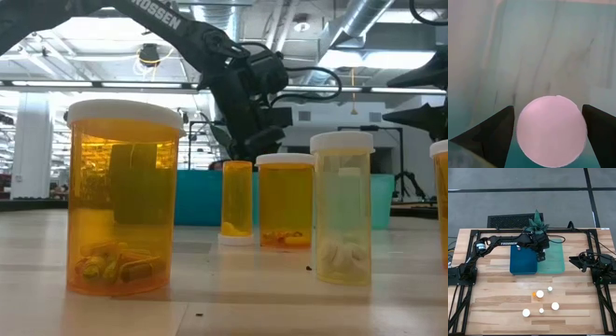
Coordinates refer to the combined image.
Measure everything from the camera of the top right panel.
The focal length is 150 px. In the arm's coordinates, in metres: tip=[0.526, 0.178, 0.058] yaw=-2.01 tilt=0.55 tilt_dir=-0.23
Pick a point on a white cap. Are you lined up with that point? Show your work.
White cap: pixel (551, 131)
Going straight down, the gripper lands at: (547, 111)
Gap right in the picture ≈ 0.003 m
Gap up in the picture ≈ -0.012 m
Picture right, in the arm's axes = (cos(yaw), sin(yaw)) = (cos(-2.01), sin(-2.01)) = (-0.425, -0.905)
Picture up, in the arm's axes = (-sin(yaw), cos(yaw)) = (0.905, -0.425)
Move = gap right × picture right + gap up × picture up = 0.003 × (-0.425, -0.905) + (-0.012) × (0.905, -0.425) = (-0.012, 0.002) m
New position = tip + move = (0.526, 0.178) + (-0.012, 0.002) = (0.514, 0.180) m
Length of the move = √((-0.012)² + 0.002²) = 0.012 m
Lined up (within 0.02 m)? 0.012 < 0.02, so yes
